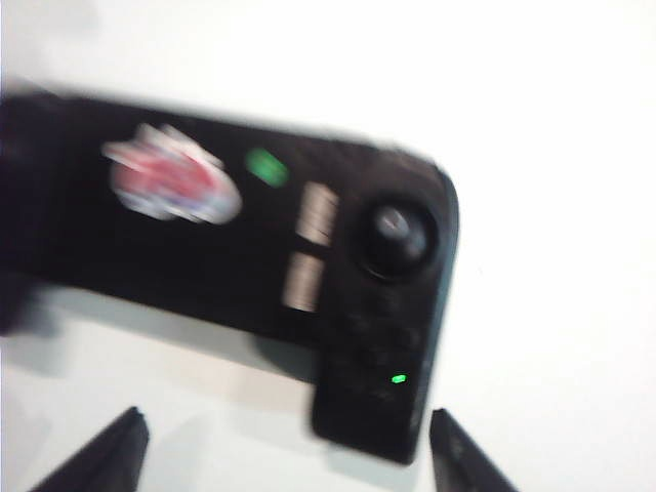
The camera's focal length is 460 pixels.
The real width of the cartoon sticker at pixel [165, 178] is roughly 4 cm.
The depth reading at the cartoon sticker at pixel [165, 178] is 19 cm.
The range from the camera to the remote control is 18 cm.
